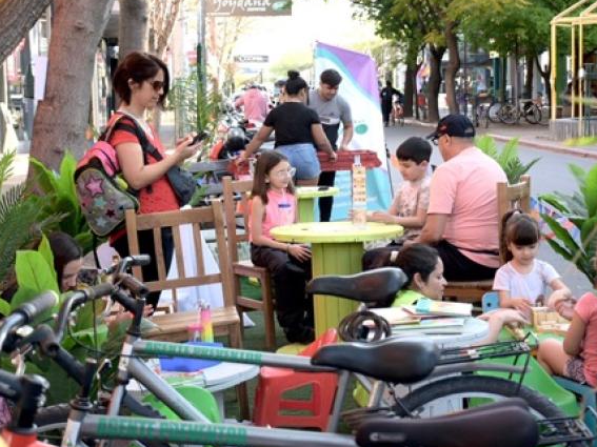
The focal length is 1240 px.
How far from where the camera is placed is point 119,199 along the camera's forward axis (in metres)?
6.55

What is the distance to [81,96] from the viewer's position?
937 cm

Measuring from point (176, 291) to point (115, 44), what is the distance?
3683 centimetres

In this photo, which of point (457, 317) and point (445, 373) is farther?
point (457, 317)

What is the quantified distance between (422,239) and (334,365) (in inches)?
177

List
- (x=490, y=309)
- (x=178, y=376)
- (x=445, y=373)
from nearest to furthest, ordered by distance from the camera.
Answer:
1. (x=445, y=373)
2. (x=178, y=376)
3. (x=490, y=309)

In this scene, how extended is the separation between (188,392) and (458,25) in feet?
133

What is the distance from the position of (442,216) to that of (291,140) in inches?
207

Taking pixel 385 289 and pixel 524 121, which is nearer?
pixel 385 289

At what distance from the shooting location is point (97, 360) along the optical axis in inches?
148

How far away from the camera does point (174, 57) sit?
3672 centimetres

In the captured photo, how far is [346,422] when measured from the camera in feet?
11.3

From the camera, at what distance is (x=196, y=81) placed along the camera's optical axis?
58.7 feet

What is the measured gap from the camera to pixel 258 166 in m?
8.56

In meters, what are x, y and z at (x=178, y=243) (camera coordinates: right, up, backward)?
(-0.66, -0.11, -6.83)

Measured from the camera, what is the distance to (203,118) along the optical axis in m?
16.9

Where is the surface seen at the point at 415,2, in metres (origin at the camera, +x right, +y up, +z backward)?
(4.31, 8.16, -45.68)

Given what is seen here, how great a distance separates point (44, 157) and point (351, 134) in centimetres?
574

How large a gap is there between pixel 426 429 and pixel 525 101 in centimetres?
4312

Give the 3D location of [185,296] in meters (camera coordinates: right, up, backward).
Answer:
(-0.72, -0.47, -7.97)

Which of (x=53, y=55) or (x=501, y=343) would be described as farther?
(x=53, y=55)

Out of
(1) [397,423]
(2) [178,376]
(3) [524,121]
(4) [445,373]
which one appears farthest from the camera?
(3) [524,121]

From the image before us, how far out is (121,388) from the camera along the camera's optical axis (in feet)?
12.1
